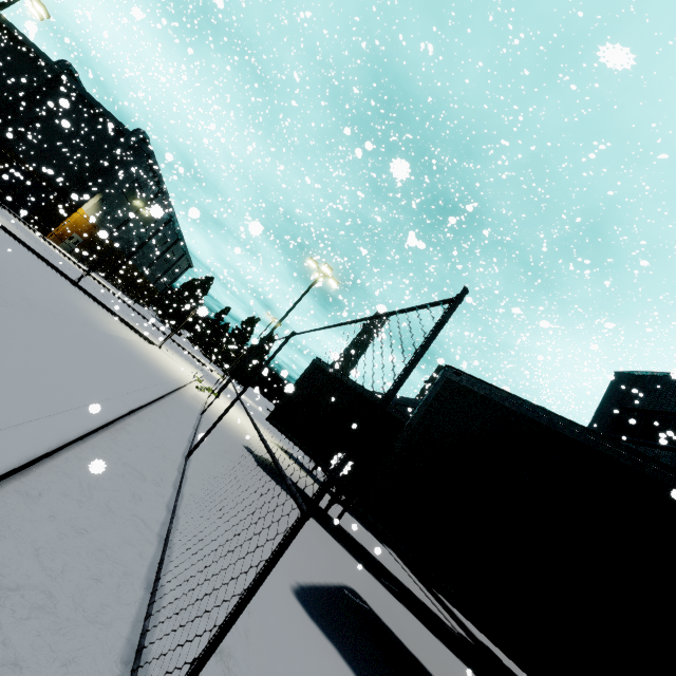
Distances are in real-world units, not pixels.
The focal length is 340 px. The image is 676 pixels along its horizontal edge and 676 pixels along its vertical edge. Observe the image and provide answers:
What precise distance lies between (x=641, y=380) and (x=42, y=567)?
2453cm

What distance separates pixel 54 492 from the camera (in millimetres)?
2953

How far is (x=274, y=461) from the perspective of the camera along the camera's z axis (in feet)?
8.71

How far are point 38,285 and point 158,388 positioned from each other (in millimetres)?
6061

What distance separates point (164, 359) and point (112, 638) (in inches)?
595

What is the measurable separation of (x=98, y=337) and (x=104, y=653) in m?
9.38

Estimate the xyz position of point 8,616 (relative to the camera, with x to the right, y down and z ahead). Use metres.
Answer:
(-1.81, 1.53, 1.85)

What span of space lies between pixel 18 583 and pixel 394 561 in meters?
14.1

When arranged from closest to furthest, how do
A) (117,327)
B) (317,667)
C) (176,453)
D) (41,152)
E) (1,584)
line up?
(1,584) → (317,667) → (176,453) → (117,327) → (41,152)

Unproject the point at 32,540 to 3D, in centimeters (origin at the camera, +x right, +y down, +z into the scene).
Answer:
(-215, 142, 237)

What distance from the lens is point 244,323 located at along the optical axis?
72438mm

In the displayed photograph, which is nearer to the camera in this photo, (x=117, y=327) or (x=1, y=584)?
(x=1, y=584)

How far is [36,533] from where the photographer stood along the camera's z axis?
2445mm

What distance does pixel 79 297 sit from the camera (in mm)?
15406

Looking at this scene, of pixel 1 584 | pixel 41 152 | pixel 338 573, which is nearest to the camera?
pixel 1 584

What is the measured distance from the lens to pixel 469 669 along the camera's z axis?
23.0 ft

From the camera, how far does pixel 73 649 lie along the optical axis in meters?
1.93

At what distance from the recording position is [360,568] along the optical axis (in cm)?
822

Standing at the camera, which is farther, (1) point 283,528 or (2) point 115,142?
(2) point 115,142

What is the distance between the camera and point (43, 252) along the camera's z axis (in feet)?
66.1

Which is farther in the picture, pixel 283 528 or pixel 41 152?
pixel 41 152

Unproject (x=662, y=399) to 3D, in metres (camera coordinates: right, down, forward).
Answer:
(16.22, 3.08, 16.88)

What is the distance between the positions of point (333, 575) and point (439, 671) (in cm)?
246
